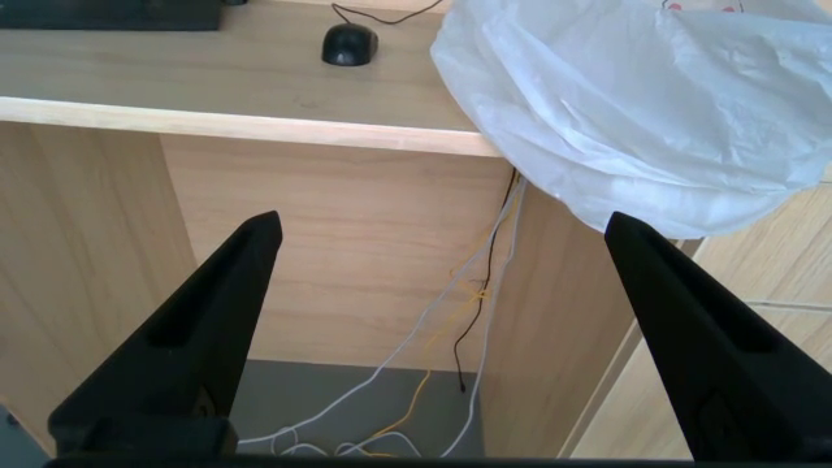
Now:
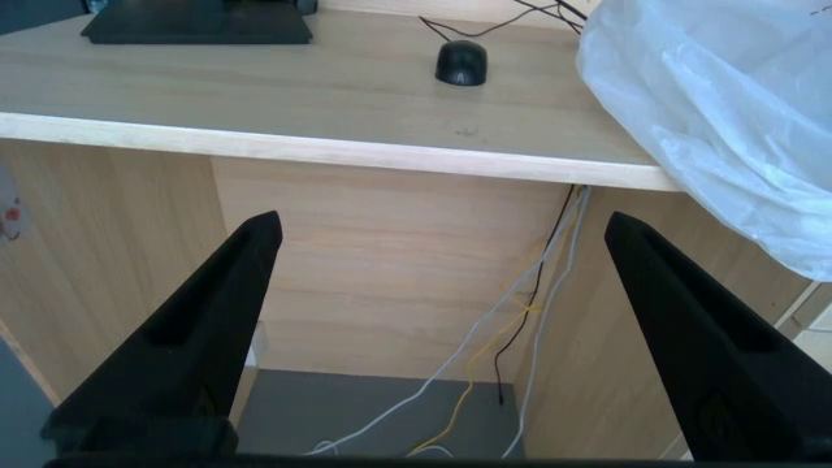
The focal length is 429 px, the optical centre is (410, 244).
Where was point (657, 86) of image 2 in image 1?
[485, 57]
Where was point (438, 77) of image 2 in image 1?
[323, 58]
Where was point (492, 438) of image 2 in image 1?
[449, 425]
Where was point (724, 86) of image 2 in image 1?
[529, 54]
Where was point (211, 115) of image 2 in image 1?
[83, 89]
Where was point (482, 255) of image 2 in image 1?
[433, 243]
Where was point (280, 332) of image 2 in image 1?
hidden
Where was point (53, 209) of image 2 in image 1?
out of view
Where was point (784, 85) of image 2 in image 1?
[574, 51]
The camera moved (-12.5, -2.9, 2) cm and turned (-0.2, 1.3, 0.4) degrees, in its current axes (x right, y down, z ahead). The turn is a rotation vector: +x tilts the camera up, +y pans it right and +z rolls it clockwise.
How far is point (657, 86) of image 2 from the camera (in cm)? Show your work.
Same point in image 1: (485, 57)
Lens distortion: small
Without the rotation = (485, 57) rotated by (0.2, -1.3, -0.4) degrees = (474, 55)
Parallax in x = 474 − 657 = -183 px
Pixels from centre = 474 − 410 = 64 px
Depth = (focal length × move right − pixels from centre × move ahead) / parallax = (429 × (-12.5) − 64 × 2) / (-183) = (-5362.5 − 128) / (-183) = -5490.5 / (-183) = 30.0 cm
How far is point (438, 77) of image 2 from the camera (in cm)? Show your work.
Same point in image 1: (323, 58)
Lens distortion: small
Without the rotation = (323, 58) rotated by (0.2, -1.3, -0.4) degrees = (311, 56)
Parallax in x = 311 − 438 = -127 px
Pixels from centre = 311 − 410 = -99 px
Depth = (focal length × move right − pixels from centre × move ahead) / parallax = (429 × (-12.5) − (-99) × 2) / (-127) = (-5362.5 − (-198)) / (-127) = -5164.5 / (-127) = 40.7 cm
